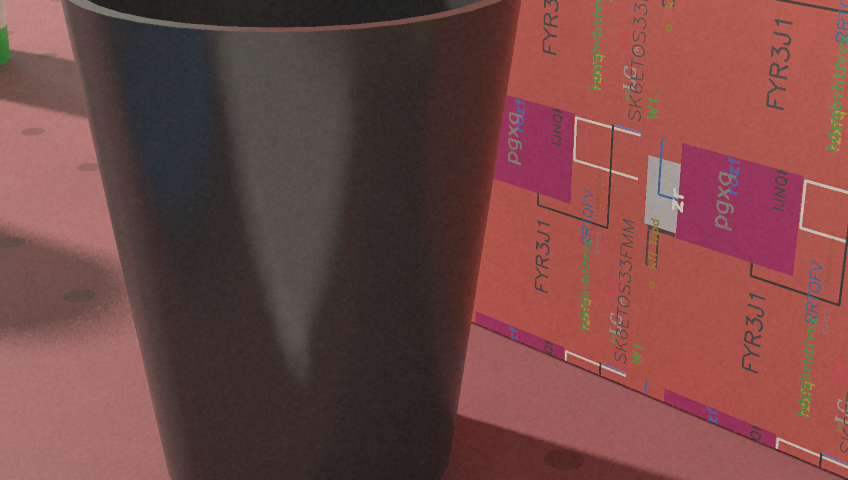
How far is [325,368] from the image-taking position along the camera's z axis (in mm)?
281

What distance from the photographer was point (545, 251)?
363mm

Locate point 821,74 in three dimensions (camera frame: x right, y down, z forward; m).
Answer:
(0.080, -0.033, 0.294)

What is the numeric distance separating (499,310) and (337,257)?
0.386 ft

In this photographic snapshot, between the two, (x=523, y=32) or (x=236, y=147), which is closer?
(x=236, y=147)

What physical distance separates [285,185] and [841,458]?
0.459 feet

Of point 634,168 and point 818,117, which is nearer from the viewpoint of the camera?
point 818,117

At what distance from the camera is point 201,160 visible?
26.1 cm

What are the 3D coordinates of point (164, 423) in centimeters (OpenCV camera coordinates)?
(-5.4, 3.8, 30.6)

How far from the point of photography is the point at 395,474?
0.301 m

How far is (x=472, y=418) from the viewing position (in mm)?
342

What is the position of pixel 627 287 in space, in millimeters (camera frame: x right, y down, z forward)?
(48, 11, 347)

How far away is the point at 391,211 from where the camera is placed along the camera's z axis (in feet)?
0.881

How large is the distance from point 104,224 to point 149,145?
0.197 meters

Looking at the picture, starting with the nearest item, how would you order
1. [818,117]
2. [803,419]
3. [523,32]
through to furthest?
1. [818,117]
2. [803,419]
3. [523,32]

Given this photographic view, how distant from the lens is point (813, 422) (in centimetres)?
31.9

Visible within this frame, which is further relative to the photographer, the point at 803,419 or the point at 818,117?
the point at 803,419

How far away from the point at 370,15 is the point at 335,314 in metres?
0.084

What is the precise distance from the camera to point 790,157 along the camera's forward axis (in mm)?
305

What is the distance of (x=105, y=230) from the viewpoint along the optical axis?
1.479 ft

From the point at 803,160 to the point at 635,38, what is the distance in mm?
48

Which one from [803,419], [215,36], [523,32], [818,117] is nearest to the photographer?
[215,36]

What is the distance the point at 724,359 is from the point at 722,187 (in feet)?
0.133
